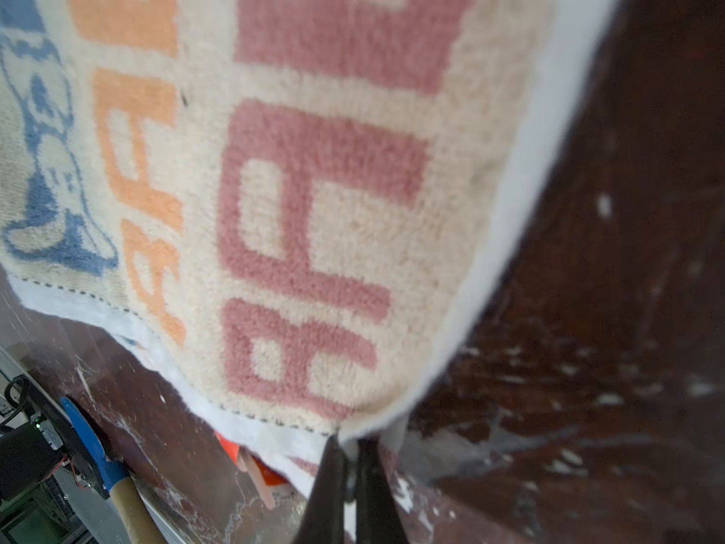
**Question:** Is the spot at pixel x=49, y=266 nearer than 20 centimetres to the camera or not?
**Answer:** yes

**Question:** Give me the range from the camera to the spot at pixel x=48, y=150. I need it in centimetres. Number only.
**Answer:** 11.0

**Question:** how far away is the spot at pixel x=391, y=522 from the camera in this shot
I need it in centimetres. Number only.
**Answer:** 6.2

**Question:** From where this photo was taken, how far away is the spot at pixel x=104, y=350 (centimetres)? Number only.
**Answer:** 19.1

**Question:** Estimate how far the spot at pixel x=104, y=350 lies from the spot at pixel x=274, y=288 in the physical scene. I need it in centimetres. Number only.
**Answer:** 18.8

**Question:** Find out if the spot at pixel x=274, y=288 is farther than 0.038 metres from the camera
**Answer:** yes

